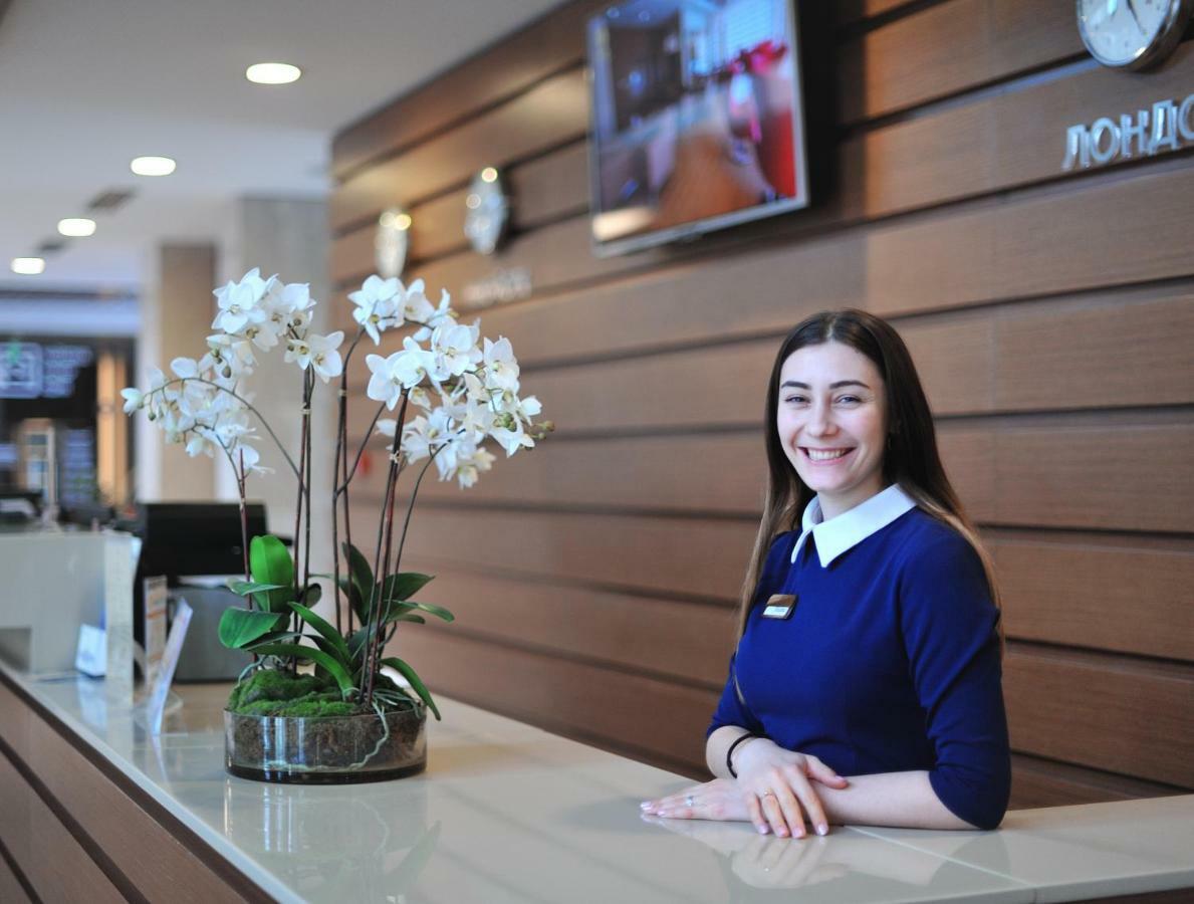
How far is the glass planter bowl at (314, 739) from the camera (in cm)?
189.6
